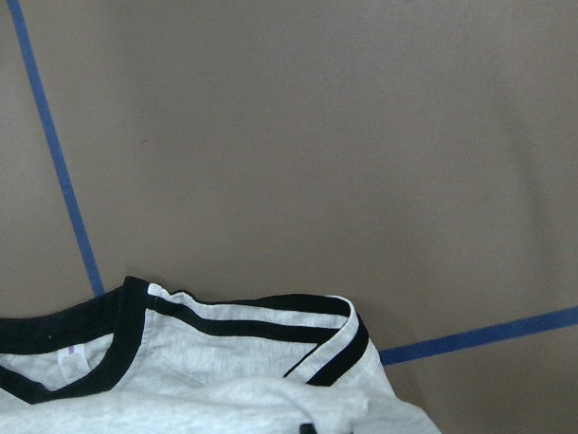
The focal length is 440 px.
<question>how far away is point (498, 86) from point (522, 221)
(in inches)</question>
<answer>Approx. 3.1 inches.</answer>
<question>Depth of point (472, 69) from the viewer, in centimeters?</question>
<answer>Approx. 25.4 centimeters.</answer>
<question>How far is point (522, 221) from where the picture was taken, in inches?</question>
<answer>Approx. 9.9 inches.</answer>
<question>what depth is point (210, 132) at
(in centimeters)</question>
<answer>Approx. 29.8 centimeters.</answer>
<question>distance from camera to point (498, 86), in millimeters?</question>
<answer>Approx. 251 millimeters.</answer>
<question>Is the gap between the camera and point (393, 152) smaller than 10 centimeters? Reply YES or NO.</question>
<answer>NO.</answer>
